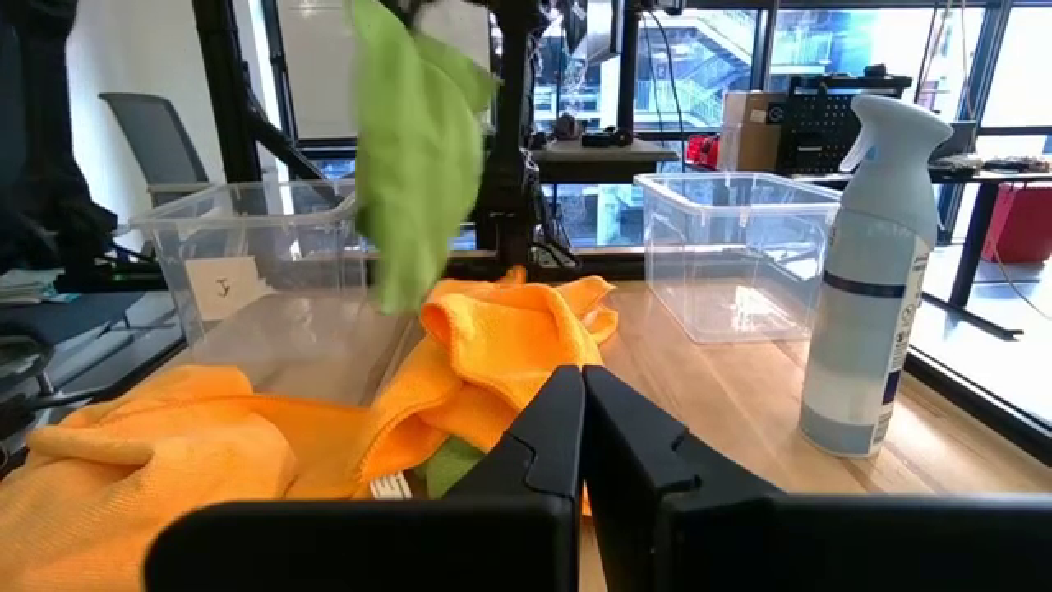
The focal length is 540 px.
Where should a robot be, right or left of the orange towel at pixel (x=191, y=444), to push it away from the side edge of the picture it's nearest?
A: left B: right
A

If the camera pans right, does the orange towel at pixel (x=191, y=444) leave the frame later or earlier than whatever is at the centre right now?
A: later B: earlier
B

